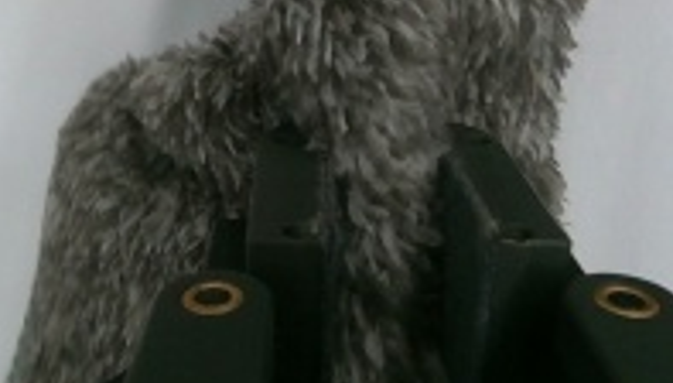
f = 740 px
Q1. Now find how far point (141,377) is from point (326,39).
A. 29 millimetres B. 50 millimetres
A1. B

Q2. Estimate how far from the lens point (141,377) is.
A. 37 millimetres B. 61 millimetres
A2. B

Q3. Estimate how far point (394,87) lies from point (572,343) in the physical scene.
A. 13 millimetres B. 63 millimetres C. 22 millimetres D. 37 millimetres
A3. D

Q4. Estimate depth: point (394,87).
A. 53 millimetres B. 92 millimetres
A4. B

